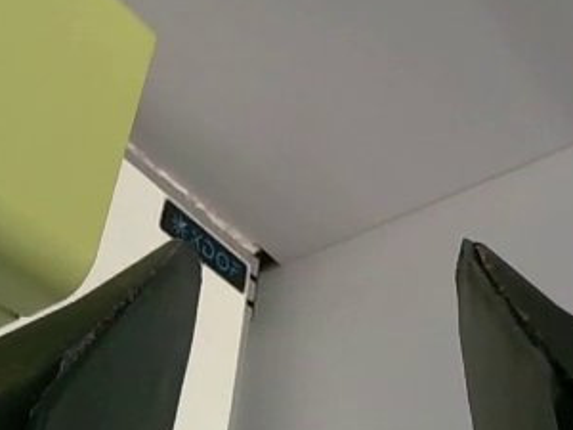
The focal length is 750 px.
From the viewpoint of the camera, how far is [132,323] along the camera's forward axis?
11.0 cm

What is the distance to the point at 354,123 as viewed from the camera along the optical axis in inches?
24.33

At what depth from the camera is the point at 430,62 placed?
0.56 m

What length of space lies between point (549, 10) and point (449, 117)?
0.396ft

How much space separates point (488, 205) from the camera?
63.4 centimetres

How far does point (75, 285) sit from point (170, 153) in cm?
40.6

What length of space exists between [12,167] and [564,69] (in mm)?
442

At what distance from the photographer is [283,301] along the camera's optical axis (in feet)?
2.39

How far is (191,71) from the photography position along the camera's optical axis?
23.36 inches

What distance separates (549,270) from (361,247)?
195mm

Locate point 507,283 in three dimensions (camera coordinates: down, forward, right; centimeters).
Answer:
(1.1, 11.8, 3.5)

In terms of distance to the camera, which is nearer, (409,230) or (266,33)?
(266,33)

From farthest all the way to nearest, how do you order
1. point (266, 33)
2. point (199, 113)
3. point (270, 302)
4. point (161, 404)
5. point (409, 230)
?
point (270, 302)
point (409, 230)
point (199, 113)
point (266, 33)
point (161, 404)

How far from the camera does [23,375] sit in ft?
0.28

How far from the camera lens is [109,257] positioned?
571 millimetres

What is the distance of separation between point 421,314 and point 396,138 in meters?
0.15

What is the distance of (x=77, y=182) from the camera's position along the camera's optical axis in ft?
0.89

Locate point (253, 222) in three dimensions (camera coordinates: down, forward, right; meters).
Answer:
(0.007, 0.723, -0.031)

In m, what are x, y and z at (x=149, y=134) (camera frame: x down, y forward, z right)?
(-0.068, 0.644, -0.114)

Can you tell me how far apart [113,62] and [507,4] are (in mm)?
321

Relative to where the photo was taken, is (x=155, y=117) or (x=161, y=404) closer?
(x=161, y=404)

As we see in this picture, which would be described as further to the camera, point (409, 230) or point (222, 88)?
point (409, 230)

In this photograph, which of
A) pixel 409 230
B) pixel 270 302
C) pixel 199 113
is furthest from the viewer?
pixel 270 302
